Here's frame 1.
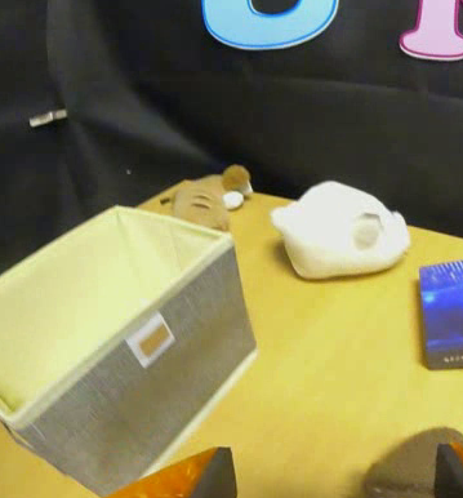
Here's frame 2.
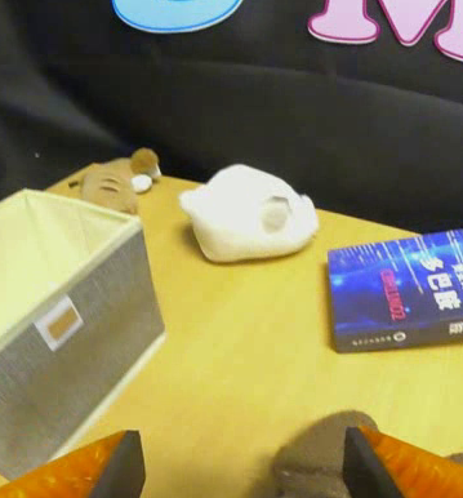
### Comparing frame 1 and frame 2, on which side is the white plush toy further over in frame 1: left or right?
Right

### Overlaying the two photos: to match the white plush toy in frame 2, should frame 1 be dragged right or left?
Left

